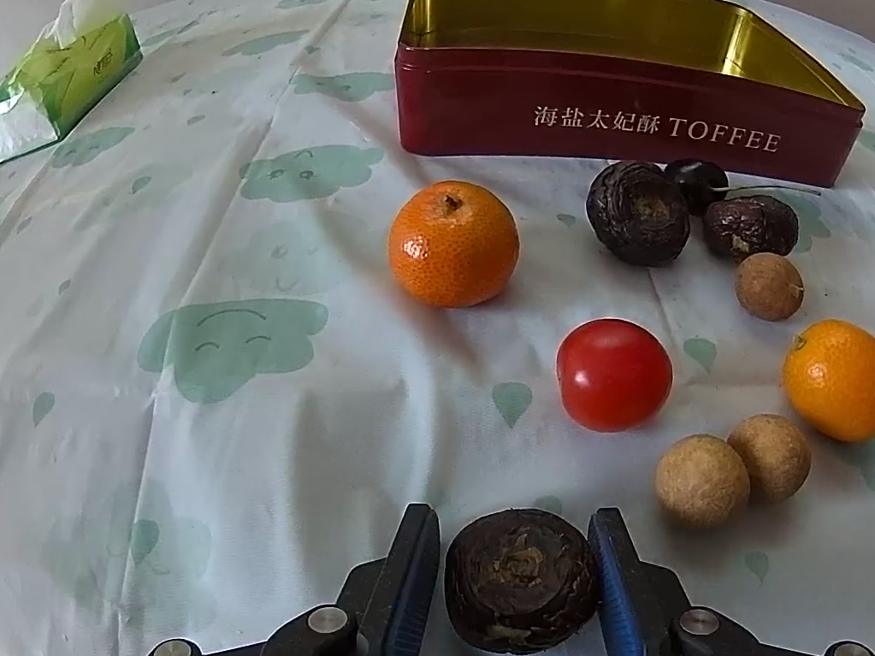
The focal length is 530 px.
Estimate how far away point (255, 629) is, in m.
0.11
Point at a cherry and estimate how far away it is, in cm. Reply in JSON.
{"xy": [697, 182], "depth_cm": 19.0}
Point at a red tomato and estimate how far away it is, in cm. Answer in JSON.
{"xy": [613, 375], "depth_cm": 13.0}
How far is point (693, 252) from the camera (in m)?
0.19
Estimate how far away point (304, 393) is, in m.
0.15
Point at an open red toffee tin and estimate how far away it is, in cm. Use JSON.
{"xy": [629, 122], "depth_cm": 20.5}
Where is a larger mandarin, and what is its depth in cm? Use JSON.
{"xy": [453, 244], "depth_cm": 14.6}
